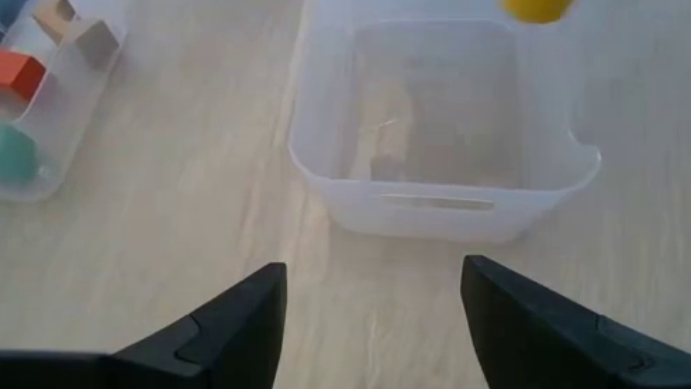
Please verify whether the lens is less than 60 cm from the spot at (132, 27).
Answer:
yes
What's the z-distance of the spot at (482, 147) from the camera?
Answer:
approx. 29.9 cm
The spot at (114, 20) closer than 20 cm to the lens?
Answer:
no
From the spot at (482, 147), how far is the spot at (100, 140)?
Answer:
approx. 27.4 cm
Measure the spot at (114, 20) to the spot at (104, 167), straight line.
Answer:
approx. 12.8 cm
Estimate depth: the spot at (30, 179).
Answer:
approx. 29.1 cm
